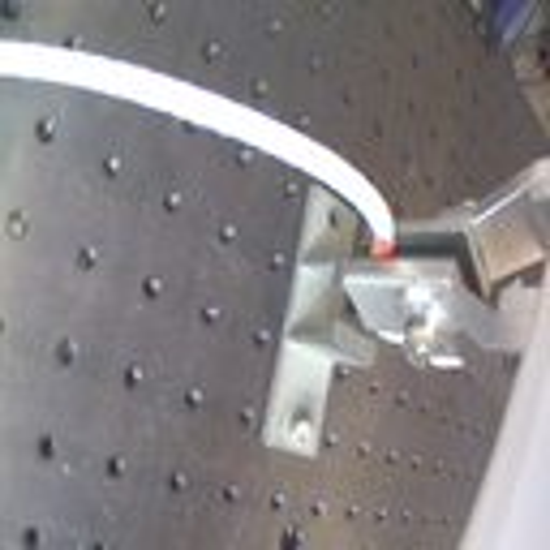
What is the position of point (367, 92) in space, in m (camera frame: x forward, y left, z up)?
(0.225, -0.049, 0.072)

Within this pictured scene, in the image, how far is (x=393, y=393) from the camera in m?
0.234

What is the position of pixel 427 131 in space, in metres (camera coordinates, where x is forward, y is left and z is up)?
(0.257, -0.093, 0.066)

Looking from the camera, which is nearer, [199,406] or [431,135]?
[199,406]

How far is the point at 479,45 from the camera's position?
30.6cm

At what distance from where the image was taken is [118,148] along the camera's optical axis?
149mm

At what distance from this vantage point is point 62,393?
137 millimetres

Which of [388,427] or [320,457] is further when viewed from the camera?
[388,427]

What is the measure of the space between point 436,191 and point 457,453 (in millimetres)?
128

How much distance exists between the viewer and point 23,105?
129 mm

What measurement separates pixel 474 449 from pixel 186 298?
0.755 feet

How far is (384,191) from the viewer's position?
231mm

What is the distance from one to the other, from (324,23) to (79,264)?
142 millimetres

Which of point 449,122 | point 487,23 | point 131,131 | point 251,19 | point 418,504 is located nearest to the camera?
point 131,131

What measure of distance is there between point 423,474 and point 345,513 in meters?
0.063

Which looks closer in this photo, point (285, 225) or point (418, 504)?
point (285, 225)

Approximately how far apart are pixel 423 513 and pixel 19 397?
8.87 inches

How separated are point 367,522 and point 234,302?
0.118 metres

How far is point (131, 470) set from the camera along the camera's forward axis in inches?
5.89

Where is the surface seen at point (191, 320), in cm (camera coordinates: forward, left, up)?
(16.5, 3.0, -1.1)

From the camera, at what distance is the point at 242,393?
0.178m

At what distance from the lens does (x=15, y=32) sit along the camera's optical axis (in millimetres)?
127

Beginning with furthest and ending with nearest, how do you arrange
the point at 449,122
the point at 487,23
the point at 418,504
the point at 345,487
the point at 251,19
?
the point at 487,23, the point at 449,122, the point at 418,504, the point at 345,487, the point at 251,19
